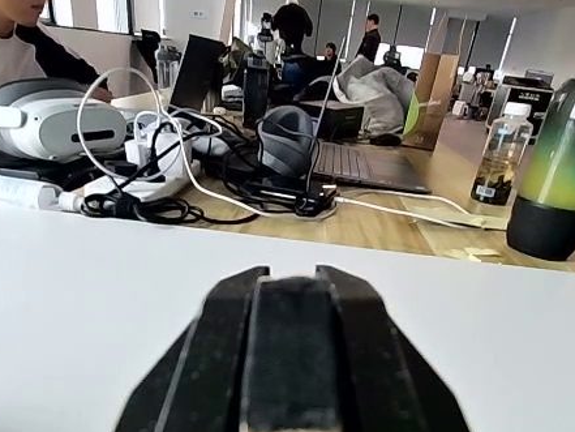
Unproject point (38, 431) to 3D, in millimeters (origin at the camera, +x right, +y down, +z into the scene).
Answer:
(-135, 117, 208)

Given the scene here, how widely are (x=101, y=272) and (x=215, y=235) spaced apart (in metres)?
0.135

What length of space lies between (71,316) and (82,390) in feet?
0.270

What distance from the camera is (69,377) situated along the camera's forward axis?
0.801 feet

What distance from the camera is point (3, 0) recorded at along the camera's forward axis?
928 mm

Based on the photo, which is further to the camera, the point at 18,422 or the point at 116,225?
the point at 116,225

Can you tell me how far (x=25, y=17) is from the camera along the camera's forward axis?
0.984 m

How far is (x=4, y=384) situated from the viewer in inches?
9.25

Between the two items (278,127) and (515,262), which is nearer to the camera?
(515,262)

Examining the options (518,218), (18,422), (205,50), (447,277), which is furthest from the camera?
(205,50)

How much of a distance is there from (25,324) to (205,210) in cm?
29.0

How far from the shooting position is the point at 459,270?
0.440 meters

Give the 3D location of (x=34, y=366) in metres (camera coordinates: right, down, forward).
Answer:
(-0.163, 0.097, 0.251)

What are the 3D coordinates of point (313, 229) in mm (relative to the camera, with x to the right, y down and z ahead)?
(35, 18, 534)

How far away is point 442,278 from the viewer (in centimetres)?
41.6

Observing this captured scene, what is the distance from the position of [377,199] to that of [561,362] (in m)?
0.411

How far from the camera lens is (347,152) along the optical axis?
0.985 meters

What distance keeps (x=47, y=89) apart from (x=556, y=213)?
27.49 inches

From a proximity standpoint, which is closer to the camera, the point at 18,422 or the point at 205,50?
the point at 18,422

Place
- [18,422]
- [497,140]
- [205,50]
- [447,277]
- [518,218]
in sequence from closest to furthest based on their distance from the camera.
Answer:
[18,422]
[447,277]
[518,218]
[497,140]
[205,50]

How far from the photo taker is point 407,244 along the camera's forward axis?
0.516 m

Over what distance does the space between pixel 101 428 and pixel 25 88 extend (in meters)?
0.526

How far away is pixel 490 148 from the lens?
72.2 centimetres
